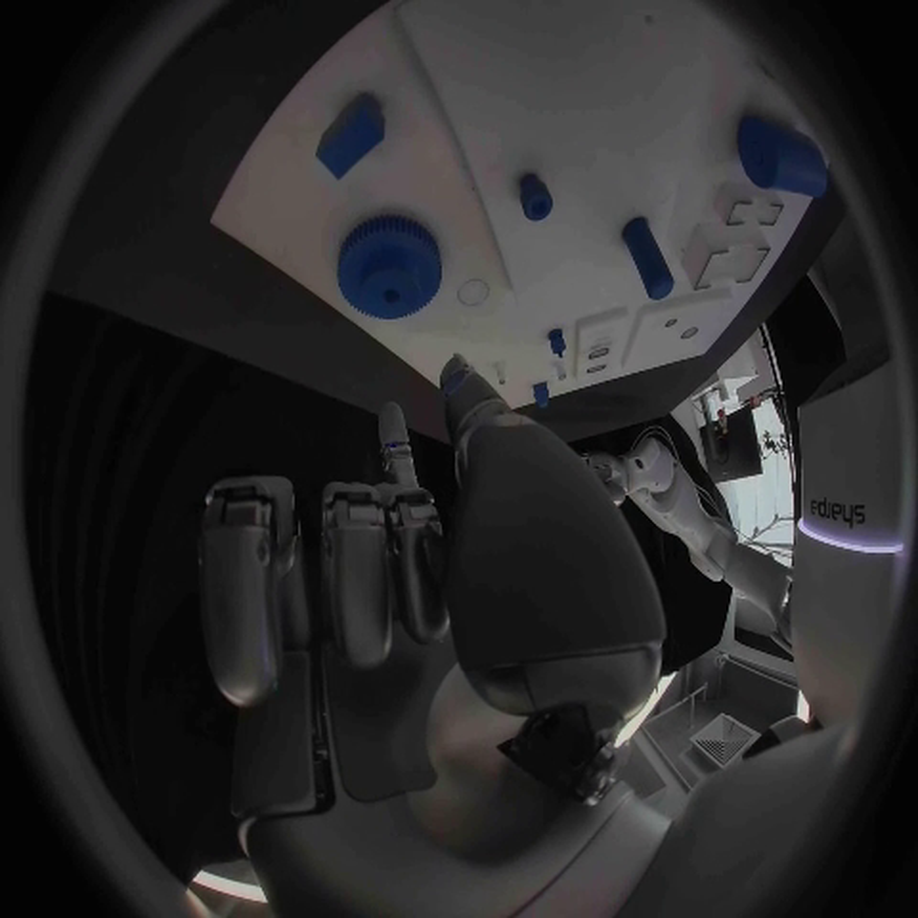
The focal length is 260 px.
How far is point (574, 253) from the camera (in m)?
0.123
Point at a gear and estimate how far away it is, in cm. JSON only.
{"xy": [393, 261], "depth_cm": 11.6}
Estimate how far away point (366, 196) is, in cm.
9.6
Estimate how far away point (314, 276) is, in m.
0.130
